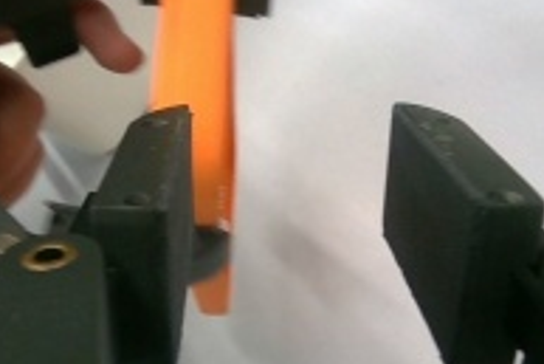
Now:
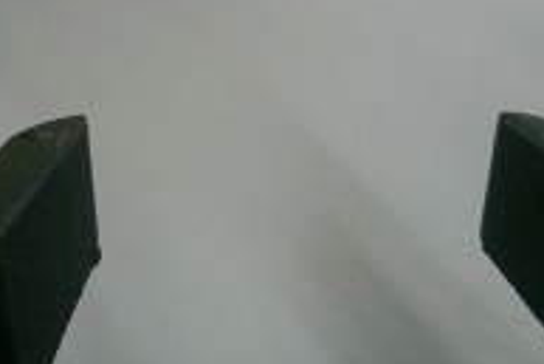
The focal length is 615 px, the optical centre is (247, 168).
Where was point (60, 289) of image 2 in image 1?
on the gripper
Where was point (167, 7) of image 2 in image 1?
out of view
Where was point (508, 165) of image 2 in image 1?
on the gripper
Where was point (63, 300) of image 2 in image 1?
on the gripper
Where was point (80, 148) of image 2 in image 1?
on the gripper
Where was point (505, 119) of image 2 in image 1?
on the gripper
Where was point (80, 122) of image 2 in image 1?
on the gripper
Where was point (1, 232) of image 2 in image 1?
on the gripper
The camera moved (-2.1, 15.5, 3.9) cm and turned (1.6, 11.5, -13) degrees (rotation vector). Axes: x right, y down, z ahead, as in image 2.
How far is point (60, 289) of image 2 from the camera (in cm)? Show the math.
Same point in image 1: it moves with the camera, so can't triangulate
Depth by eye ≈ 8.8 cm
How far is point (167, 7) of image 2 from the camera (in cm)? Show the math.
Same point in image 1: out of view, so can't triangulate
Depth by eye ≈ 22.1 cm
